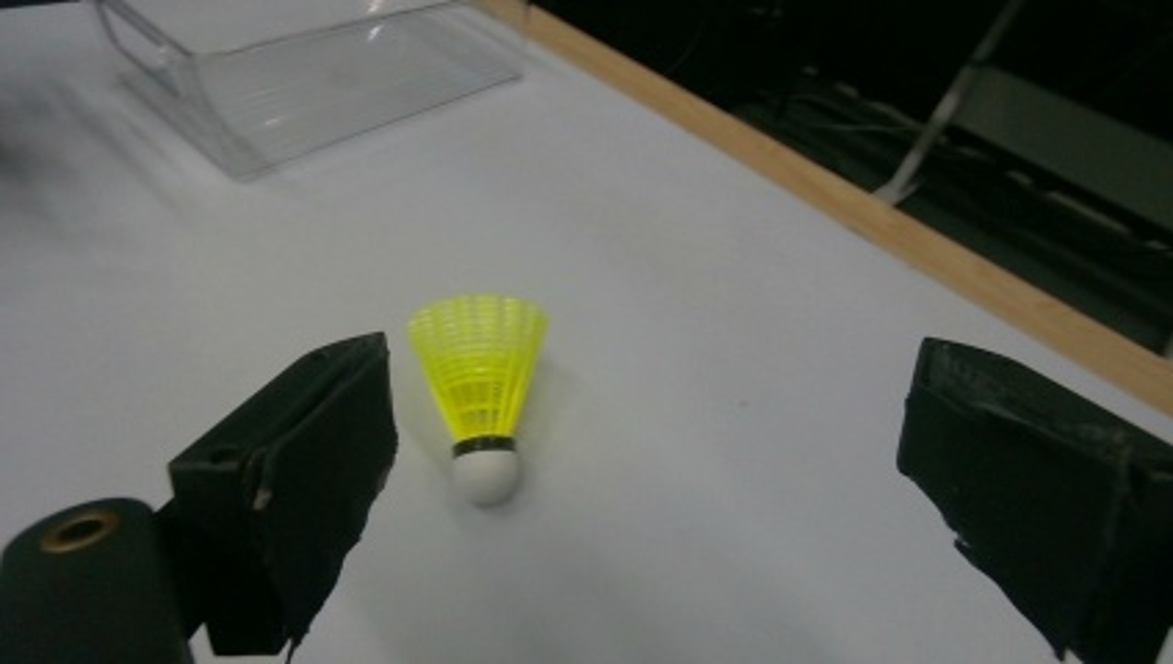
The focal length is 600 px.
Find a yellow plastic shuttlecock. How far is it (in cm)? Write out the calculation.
Pixel: (474, 333)
Opposite edges: (454, 460), (484, 294)
Size in the image = √((484 - 454)² + (460 - 294)²) = 169 px
Actual size ≈ 6.9 cm
Distance = focal length × actual size / size in the image = 600 × 6.9 / 169 = 24.5 cm
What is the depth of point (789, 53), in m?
1.780
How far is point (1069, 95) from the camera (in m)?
1.274
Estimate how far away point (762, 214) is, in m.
0.425
